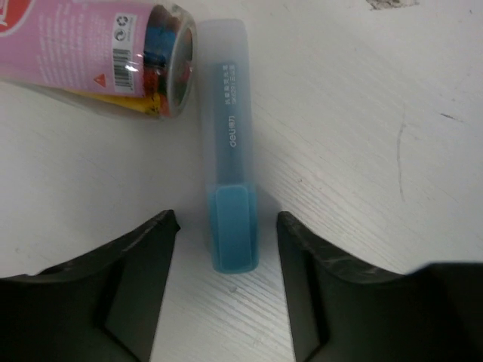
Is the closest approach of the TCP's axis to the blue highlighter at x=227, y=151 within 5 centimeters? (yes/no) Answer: Yes.
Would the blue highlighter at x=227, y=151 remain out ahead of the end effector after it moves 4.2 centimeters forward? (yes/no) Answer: No.
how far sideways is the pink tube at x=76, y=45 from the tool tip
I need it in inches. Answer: 1.9 inches left.
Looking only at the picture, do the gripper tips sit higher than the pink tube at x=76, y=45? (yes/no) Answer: No.
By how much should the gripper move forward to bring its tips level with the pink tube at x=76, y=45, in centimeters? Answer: 1.7 centimeters.
